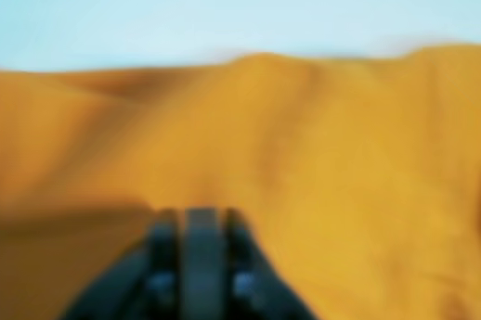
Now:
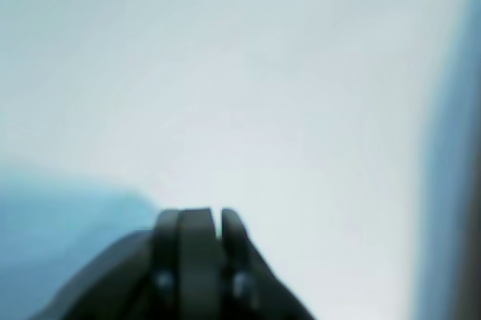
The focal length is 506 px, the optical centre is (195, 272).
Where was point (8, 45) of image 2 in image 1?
out of view
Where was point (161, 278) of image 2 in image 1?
on the gripper
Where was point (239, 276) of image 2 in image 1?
on the gripper
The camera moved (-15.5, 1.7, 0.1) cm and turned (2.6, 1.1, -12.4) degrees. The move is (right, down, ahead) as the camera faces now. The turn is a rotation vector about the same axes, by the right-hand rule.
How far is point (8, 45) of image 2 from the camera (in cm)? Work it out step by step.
In image 1: out of view, so can't triangulate
Depth by eye ≈ 12.2 cm
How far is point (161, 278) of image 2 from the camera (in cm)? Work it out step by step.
In image 1: it moves with the camera, so can't triangulate
Depth by eye ≈ 9.6 cm
